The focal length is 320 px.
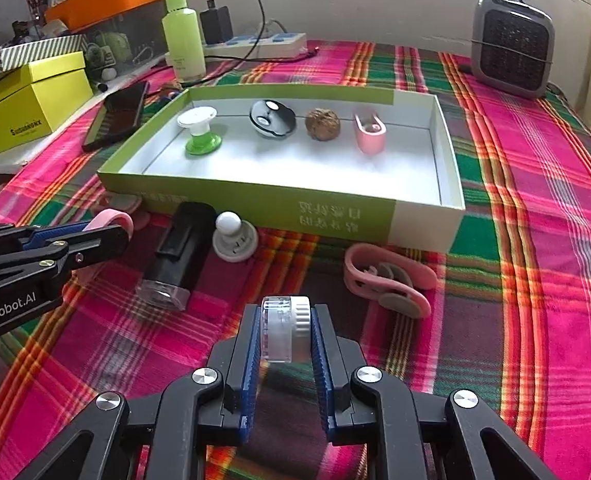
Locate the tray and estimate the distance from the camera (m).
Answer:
(284, 204), 0.173 m

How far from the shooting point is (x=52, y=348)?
0.145 meters

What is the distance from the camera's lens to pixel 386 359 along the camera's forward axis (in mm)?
136

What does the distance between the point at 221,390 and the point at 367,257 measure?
10.4 centimetres

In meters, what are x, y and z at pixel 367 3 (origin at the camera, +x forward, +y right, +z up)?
(0.481, 0.146, 0.457)

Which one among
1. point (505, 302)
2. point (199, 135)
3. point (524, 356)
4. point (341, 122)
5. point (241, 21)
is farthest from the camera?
point (241, 21)

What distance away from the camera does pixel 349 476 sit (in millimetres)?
101

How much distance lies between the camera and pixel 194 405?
0.067 metres

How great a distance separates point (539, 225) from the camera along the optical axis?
0.176 metres

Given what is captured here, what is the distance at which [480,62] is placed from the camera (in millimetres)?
321

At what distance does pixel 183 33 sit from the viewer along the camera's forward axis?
0.351 metres

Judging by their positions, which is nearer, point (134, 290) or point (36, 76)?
point (134, 290)

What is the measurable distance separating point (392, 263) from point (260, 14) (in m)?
0.638

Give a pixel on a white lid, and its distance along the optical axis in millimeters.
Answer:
(285, 328), 110 millimeters

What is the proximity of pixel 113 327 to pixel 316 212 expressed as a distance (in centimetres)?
13.3

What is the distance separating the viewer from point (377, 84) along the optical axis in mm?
334

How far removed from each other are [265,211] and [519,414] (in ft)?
0.577

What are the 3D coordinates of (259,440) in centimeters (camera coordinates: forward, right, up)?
(11.5, -1.4, -8.5)

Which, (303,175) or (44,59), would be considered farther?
(44,59)
